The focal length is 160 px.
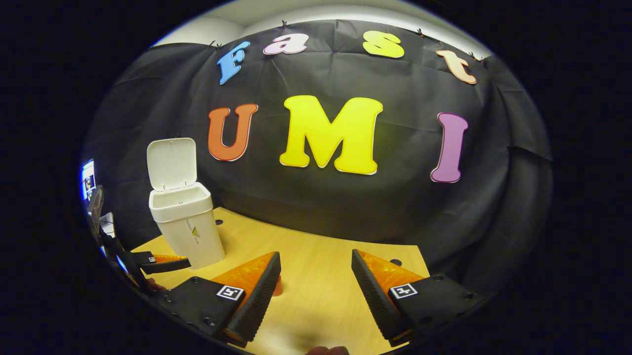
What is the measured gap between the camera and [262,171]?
24.20 inches

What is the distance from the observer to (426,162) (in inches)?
18.37

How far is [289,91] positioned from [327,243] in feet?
2.359

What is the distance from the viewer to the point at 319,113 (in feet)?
1.669

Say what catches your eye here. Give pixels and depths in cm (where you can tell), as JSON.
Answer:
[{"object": "desk", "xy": [321, 281], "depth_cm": 41.8}, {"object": "bin", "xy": [185, 224], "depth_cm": 29.4}, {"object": "can", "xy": [279, 286]}]

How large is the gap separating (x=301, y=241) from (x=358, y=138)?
51.1 cm

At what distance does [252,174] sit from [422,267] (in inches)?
33.22

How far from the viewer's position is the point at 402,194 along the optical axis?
52.1 cm

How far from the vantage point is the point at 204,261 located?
0.355 meters

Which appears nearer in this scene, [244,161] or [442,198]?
[442,198]

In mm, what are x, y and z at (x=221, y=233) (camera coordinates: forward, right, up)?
(574, -422, -260)

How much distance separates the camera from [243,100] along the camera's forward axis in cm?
55.9

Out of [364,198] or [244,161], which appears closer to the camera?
[364,198]

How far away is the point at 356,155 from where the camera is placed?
518mm

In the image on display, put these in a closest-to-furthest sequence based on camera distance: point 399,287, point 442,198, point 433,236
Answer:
1. point 399,287
2. point 442,198
3. point 433,236

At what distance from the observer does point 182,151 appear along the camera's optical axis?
1.333 ft

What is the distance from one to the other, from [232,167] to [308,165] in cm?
36.1

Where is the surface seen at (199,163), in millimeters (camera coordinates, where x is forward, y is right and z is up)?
(667, -625, 113)
